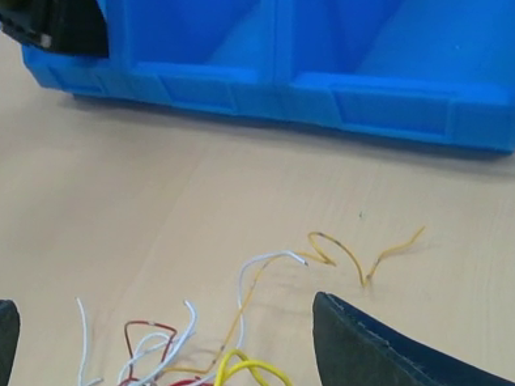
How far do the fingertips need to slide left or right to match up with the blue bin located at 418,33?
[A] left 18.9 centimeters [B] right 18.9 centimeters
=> [B]
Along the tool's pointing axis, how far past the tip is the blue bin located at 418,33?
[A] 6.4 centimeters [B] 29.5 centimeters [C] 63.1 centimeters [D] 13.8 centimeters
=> [B]
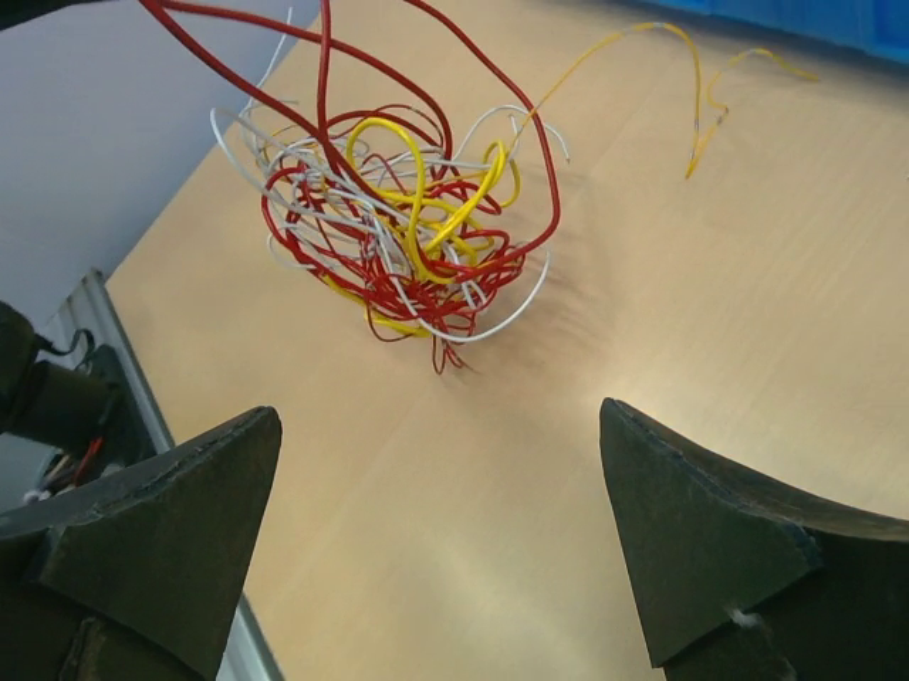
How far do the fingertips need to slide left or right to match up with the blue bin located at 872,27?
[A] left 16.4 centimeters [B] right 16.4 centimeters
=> [B]
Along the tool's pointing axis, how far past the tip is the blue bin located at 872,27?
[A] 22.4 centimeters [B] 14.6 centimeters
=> [B]
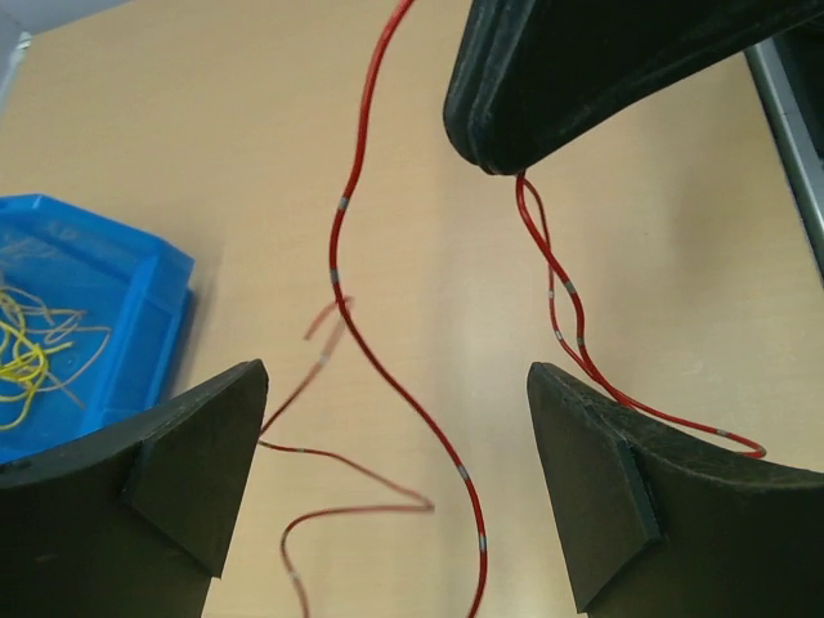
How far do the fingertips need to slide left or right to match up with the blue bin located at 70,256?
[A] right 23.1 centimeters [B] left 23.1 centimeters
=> [B]
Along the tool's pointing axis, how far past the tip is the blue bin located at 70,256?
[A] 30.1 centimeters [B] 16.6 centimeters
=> [B]
